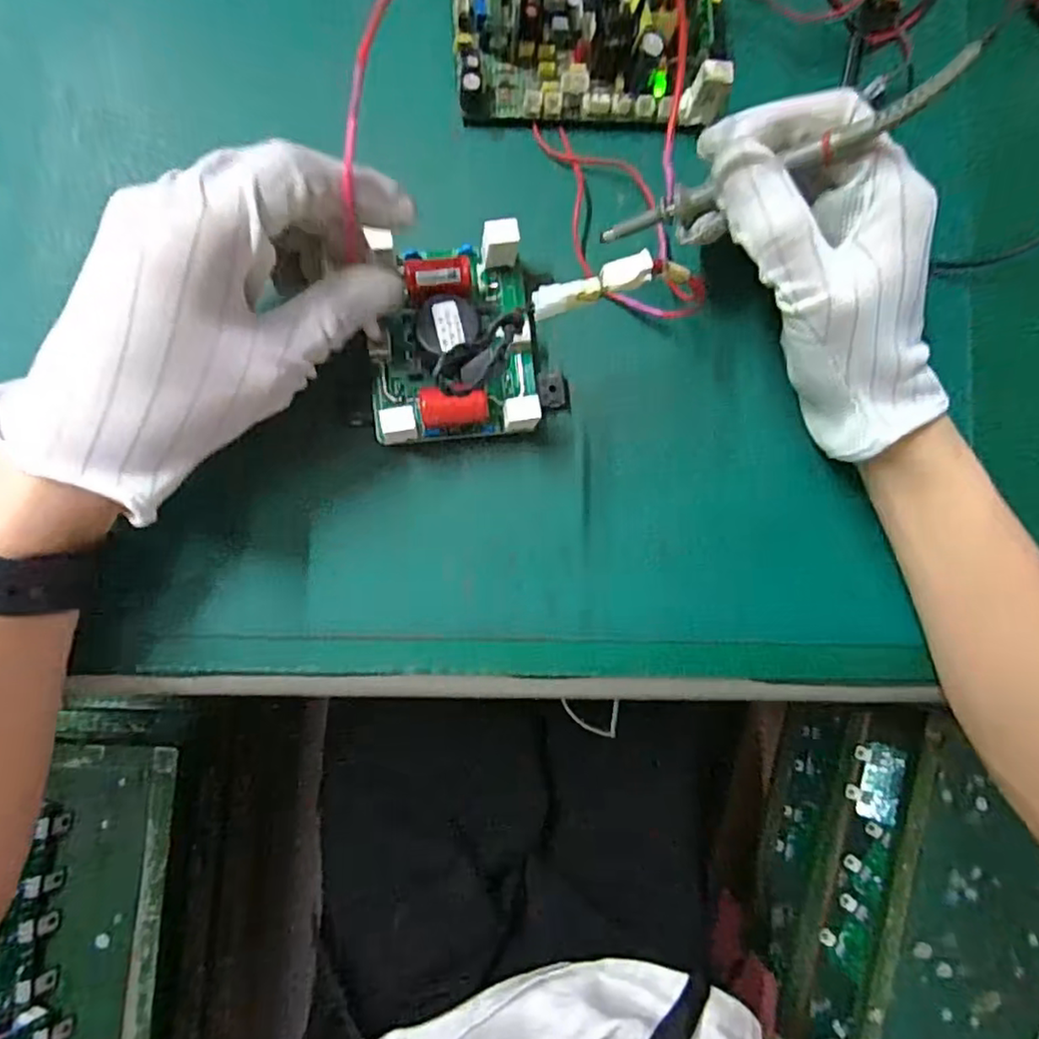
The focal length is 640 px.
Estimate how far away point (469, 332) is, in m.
0.258
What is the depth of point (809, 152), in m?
0.229
